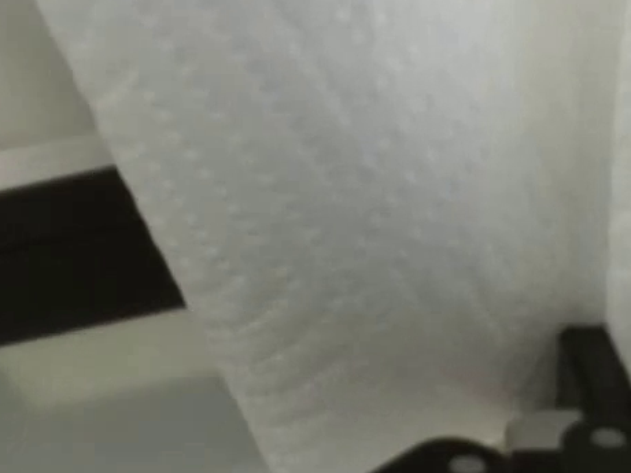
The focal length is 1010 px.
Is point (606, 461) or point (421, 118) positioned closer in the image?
point (606, 461)

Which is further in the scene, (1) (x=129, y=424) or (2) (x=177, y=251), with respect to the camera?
(1) (x=129, y=424)

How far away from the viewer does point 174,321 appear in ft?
0.735

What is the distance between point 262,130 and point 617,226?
0.056m

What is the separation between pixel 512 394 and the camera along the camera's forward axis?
0.557 feet

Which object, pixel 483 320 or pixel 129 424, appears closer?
pixel 483 320

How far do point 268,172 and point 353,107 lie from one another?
0.65 inches

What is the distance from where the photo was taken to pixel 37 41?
0.237 m

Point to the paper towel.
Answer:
(368, 85)

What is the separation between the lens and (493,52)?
0.152 metres

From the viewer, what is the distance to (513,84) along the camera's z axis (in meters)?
0.153

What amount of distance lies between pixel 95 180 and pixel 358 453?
0.065 m

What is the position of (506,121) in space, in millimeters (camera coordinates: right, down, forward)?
(30, -18, 154)

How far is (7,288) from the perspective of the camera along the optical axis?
0.173 metres

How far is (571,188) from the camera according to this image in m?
0.154

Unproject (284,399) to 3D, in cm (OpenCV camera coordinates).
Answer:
(-0.5, 2.8, 17.2)

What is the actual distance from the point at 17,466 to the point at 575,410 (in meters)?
0.138

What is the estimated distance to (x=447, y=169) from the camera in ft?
0.512
